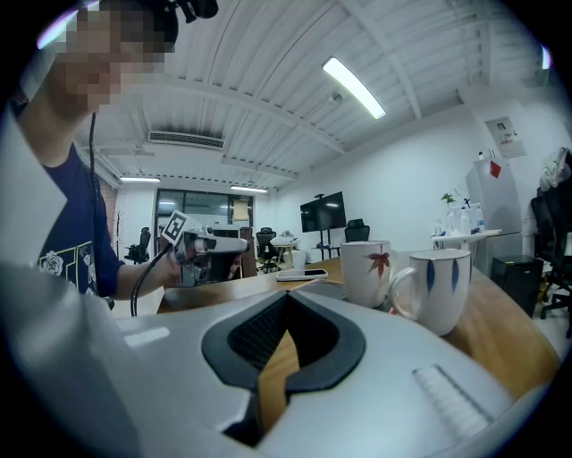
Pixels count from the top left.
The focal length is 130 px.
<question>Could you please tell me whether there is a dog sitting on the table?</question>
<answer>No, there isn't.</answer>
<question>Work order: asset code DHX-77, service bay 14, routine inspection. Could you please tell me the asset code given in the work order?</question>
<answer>The asset code is DHX-77.</answer>
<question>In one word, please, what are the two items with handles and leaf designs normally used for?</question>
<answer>Drinking</answer>
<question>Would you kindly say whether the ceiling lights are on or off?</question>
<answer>They are on.</answer>
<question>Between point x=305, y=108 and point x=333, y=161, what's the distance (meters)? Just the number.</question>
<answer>1.54</answer>
